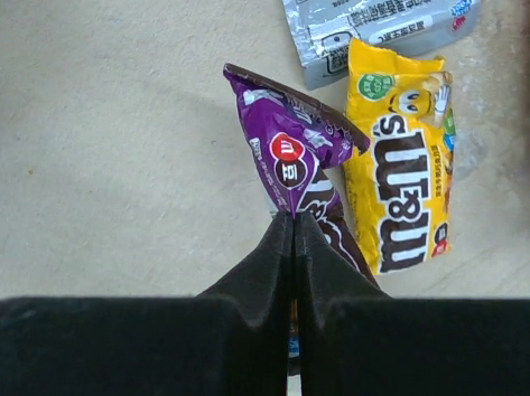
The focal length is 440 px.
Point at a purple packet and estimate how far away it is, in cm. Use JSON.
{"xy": [298, 137], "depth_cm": 14.6}
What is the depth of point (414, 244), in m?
0.222
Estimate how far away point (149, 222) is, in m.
0.226
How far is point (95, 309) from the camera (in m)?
0.034
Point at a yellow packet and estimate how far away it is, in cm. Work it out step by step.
Position in the image: (398, 95)
Edges: (394, 269), (403, 58)
Apparent span = sqrt((403 - 394)**2 + (269 - 58)**2) = 211 px
Physical span ~ 10.4 cm
Depth = focal length * physical span / apparent span = 440 * 10.4 / 211 = 21.7 cm
